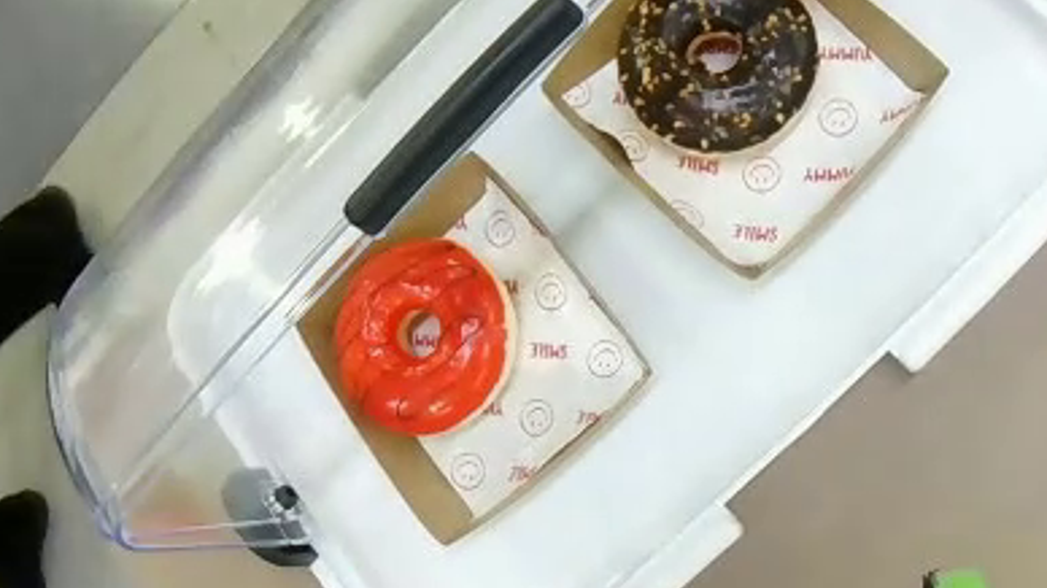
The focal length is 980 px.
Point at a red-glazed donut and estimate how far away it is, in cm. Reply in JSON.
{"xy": [411, 392], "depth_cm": 45.7}
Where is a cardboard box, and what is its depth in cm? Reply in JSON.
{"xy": [411, 467], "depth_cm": 46.7}
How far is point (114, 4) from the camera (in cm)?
178.3
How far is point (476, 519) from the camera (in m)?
0.458
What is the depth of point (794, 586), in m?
0.424
